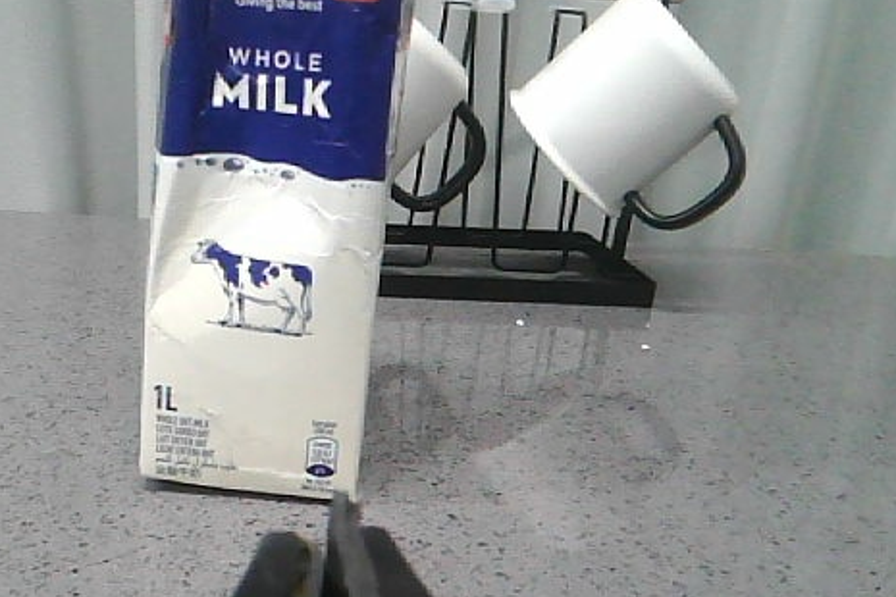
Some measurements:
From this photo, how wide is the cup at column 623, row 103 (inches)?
4.6 in
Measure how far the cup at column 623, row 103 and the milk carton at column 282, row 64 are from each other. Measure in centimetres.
28.1 cm
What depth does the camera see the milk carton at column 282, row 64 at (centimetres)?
27.1 cm
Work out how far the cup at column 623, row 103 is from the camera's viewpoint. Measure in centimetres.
49.1 cm
